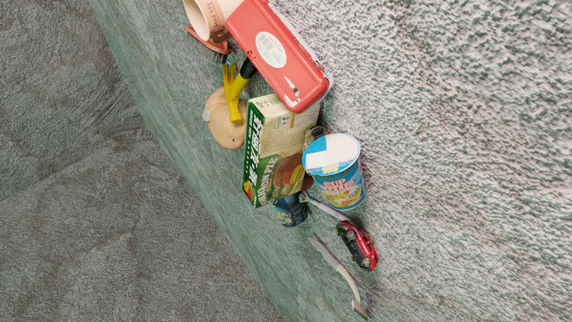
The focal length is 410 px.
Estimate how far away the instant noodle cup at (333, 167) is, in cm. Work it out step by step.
Edges: (337, 132), (337, 210)
True size across the view ≈ 13.1 cm
Size in pixels = 210 - 132 = 78 px
Depth = focal length · true size / size in pixels = 410 · 13.1 / 78 = 68.9 cm
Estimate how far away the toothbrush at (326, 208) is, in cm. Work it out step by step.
Edges: (299, 195), (351, 219)
True size across the view ≈ 13.0 cm
Size in pixels = √((351 - 299)² + (219 - 195)²) = 57 px
Depth = focal length · true size / size in pixels = 410 · 13.0 / 57 = 93.5 cm
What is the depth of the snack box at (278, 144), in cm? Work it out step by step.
Edges: (275, 93), (268, 203)
True size across the view ≈ 20.8 cm
Size in pixels = √((275 - 268)² + (203 - 93)²) = 110 px
Depth = focal length · true size / size in pixels = 410 · 20.8 / 110 = 77.5 cm
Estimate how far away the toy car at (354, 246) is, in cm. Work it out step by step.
Edges: (342, 220), (372, 270)
True size across the view ≈ 12.0 cm
Size in pixels = √((372 - 342)² + (270 - 220)²) = 58 px
Depth = focal length · true size / size in pixels = 410 · 12.0 / 58 = 84.8 cm
